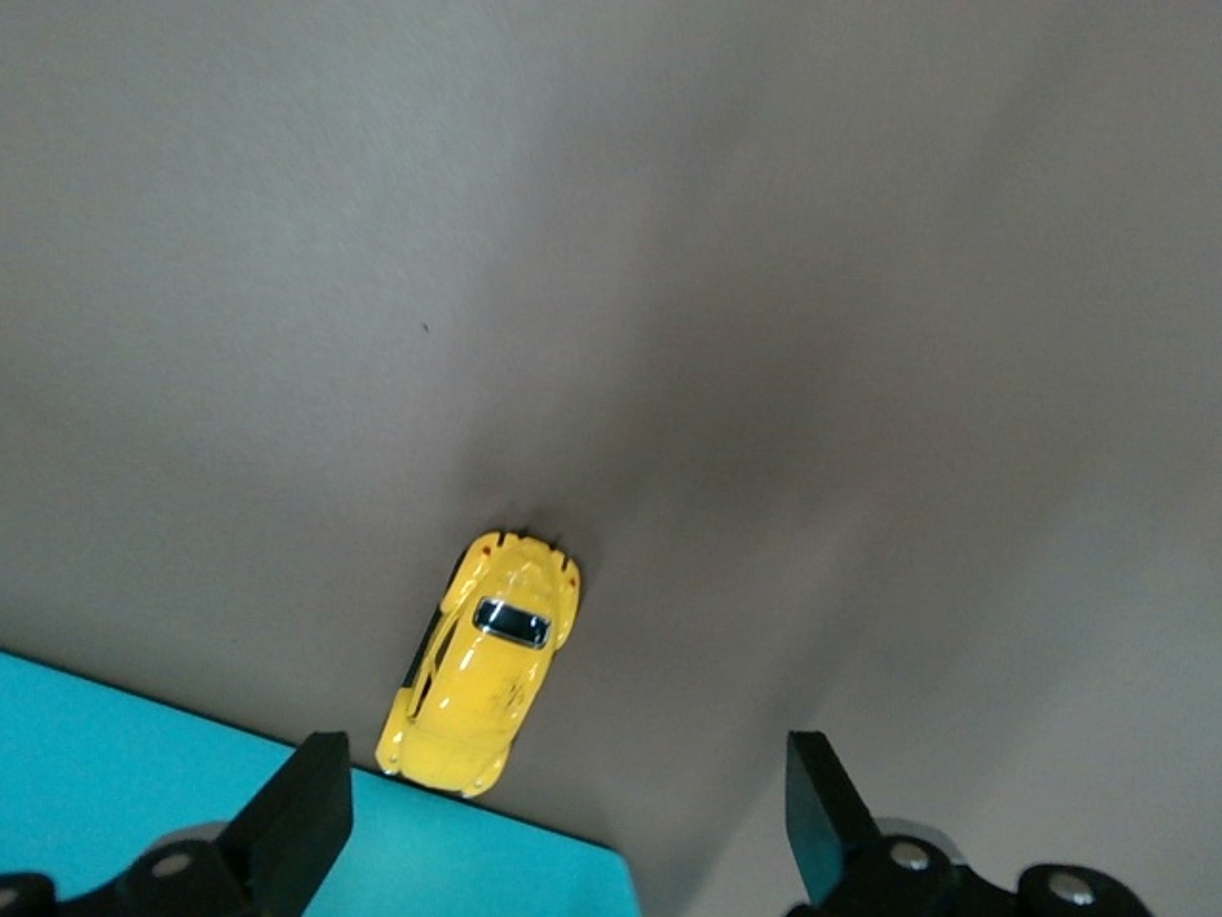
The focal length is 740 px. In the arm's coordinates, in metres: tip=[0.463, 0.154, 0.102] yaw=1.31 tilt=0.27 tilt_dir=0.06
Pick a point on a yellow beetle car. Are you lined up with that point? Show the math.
Yellow beetle car: at (506, 612)
Spot straight below the gripper: (560, 530)
Offset right in the picture ≈ -0.019 m
Offset up in the picture ≈ -0.014 m
Picture right, in the arm's axes = (cos(yaw), sin(yaw)) = (cos(1.31), sin(1.31)) = (0.258, 0.966)
Picture up, in the arm's axes = (-sin(yaw), cos(yaw)) = (-0.966, 0.258)
Move = offset right × picture right + offset up × picture up = -0.019 × (0.258, 0.966) + (-0.014) × (-0.966, 0.258) = (0.009, -0.022) m
New position = tip + move = (0.463, 0.154) + (0.009, -0.022) = (0.472, 0.132) m
Length of the move = √(0.009² + (-0.022)²) = 0.024 m
Lined up (within 0.02 m)? 0.024 ≥ 0.02, so no
